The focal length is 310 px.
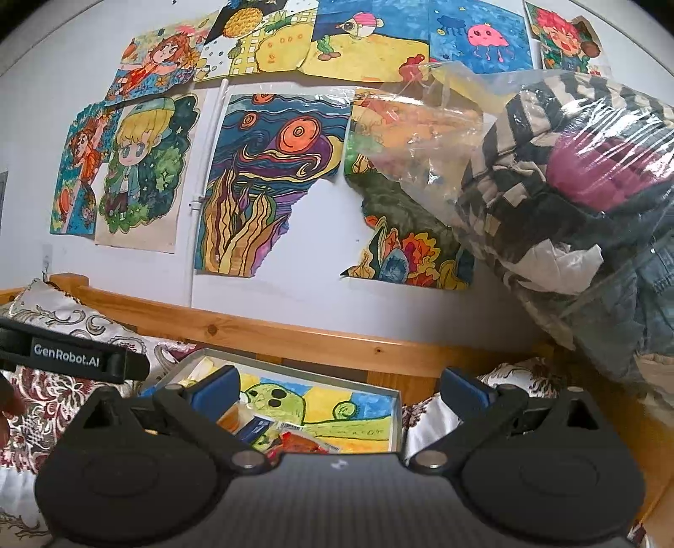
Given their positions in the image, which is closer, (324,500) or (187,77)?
(324,500)

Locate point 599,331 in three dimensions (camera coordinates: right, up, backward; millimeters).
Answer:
(268, -40, -238)

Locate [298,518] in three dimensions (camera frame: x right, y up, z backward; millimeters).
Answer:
(-7, -36, -40)

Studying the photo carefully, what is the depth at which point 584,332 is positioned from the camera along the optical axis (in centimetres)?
26.3

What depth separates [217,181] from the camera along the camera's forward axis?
0.54 meters

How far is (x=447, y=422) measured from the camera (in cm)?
37.4

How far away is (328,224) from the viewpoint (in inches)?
21.46

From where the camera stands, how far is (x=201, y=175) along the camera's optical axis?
544mm

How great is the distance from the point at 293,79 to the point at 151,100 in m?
0.35

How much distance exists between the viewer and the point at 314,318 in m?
0.56

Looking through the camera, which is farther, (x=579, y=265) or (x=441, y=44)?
(x=441, y=44)

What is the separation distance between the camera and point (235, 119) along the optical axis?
1.735ft

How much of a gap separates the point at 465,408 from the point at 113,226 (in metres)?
0.76

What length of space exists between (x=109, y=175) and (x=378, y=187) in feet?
2.05

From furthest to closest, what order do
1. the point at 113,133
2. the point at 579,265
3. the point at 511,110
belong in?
the point at 113,133, the point at 511,110, the point at 579,265

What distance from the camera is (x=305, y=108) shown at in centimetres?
52.1

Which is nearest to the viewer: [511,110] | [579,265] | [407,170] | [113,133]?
[579,265]

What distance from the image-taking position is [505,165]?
0.26 meters

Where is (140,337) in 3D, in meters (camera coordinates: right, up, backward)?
(-0.331, -0.074, -0.437)

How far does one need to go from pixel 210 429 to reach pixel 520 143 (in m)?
0.33

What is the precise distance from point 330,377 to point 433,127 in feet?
1.58

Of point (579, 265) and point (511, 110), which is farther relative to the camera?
point (511, 110)

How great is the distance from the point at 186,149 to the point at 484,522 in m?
0.69
